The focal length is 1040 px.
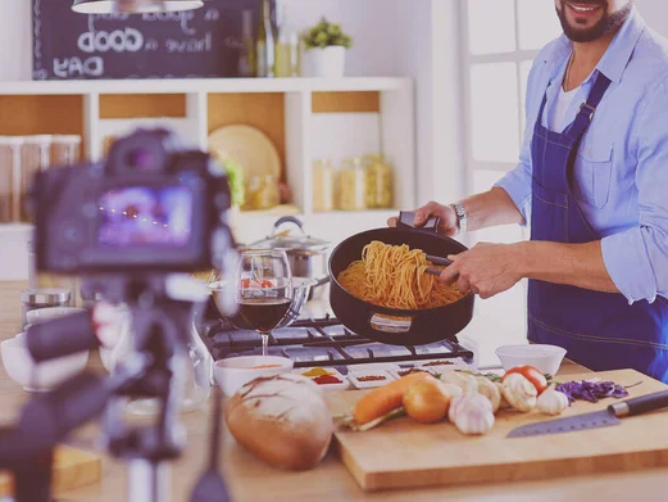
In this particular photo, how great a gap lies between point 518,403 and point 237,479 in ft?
1.41

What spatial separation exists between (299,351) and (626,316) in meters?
0.69

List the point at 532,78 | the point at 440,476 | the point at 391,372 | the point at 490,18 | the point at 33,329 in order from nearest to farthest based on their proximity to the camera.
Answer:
the point at 33,329 → the point at 440,476 → the point at 391,372 → the point at 532,78 → the point at 490,18

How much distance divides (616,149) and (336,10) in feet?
9.94

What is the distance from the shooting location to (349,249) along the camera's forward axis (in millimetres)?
2226

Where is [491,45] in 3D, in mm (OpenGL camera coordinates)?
(673, 876, -4411)

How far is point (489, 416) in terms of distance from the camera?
54.9 inches

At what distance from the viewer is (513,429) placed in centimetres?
140

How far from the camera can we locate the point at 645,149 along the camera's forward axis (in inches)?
79.8

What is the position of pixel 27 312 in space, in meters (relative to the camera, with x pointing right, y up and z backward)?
(-0.66, -0.13, -2.23)

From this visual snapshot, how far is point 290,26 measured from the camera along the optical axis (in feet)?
16.1

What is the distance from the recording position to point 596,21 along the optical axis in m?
2.22

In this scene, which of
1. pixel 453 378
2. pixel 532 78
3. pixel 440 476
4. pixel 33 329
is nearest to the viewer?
pixel 33 329

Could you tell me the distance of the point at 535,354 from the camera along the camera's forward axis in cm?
178

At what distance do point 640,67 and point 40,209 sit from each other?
64.4 inches

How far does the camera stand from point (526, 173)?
2775 mm

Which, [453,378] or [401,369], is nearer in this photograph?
[453,378]

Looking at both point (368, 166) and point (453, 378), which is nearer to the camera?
point (453, 378)

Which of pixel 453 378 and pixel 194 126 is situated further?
pixel 194 126

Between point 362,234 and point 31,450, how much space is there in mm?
1555

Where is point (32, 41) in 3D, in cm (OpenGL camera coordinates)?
(-137, 95, -472)

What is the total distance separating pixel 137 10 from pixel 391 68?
2.37 meters

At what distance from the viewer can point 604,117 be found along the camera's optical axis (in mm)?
2178
